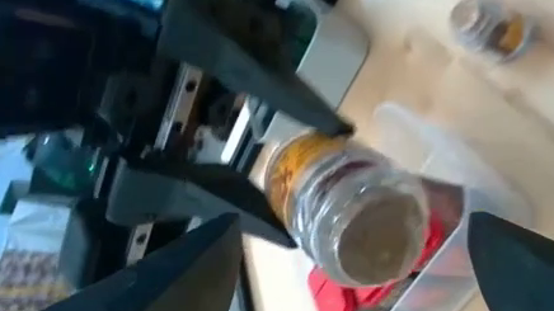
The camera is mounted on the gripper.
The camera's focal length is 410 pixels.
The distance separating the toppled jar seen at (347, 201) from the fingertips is 8 mm.
